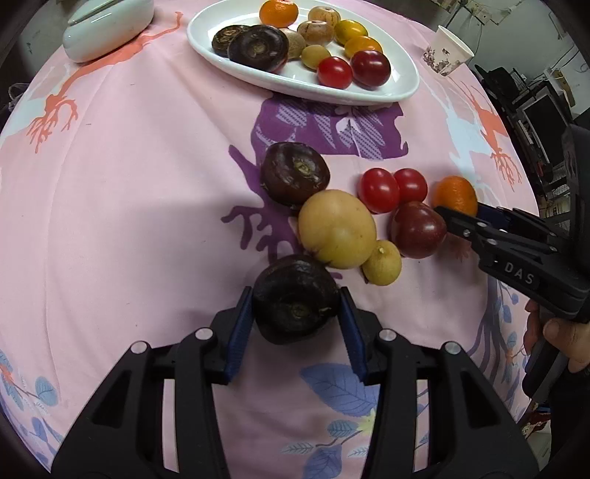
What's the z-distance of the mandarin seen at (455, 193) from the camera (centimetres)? Roughly 15.1 centimeters
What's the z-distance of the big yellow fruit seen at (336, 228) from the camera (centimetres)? Roughly 10.8 centimeters
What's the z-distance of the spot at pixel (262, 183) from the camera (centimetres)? Roughly 13.2 centimeters
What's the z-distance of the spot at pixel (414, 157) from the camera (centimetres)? Roughly 18.3 centimeters
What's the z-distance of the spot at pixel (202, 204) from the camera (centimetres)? Roughly 12.9 centimeters
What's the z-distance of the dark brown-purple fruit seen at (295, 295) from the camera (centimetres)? Roughly 10.3 centimeters
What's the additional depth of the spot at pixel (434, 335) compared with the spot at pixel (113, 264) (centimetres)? Roughly 3.9 centimeters
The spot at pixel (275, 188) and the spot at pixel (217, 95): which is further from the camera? The spot at pixel (217, 95)
